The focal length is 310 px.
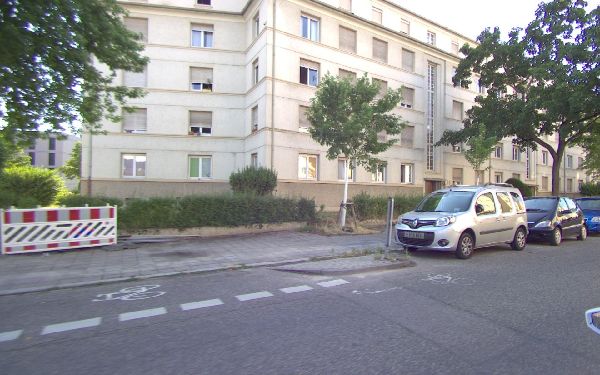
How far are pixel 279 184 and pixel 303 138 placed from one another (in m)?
3.44

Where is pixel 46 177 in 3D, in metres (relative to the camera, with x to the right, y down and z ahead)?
(-16.93, -0.78, 20.32)

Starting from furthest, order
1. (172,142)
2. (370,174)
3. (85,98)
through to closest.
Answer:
(370,174) > (172,142) > (85,98)

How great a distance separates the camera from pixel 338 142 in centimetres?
1169

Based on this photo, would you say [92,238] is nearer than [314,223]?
Yes

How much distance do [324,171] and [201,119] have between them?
372 inches

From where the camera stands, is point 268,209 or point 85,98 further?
point 268,209

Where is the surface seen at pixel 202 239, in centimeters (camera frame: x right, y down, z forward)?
(-299, 143, 922)

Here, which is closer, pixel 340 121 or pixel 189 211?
pixel 189 211

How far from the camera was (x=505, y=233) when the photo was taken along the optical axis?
848 cm

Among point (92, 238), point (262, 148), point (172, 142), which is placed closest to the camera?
point (92, 238)

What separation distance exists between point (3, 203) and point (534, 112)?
29554mm

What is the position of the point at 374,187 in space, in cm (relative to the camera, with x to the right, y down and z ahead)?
(551, -18, 2344)

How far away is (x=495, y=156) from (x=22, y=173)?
39997 millimetres

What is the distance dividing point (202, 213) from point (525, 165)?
1584 inches

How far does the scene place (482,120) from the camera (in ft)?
69.6

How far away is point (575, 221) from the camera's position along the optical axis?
36.2ft

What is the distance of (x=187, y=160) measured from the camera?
21.7 m

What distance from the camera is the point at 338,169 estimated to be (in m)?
22.0

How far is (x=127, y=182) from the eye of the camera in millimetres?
20932

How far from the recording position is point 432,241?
23.5 ft

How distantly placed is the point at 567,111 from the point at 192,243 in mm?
20290

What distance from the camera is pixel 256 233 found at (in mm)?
10252
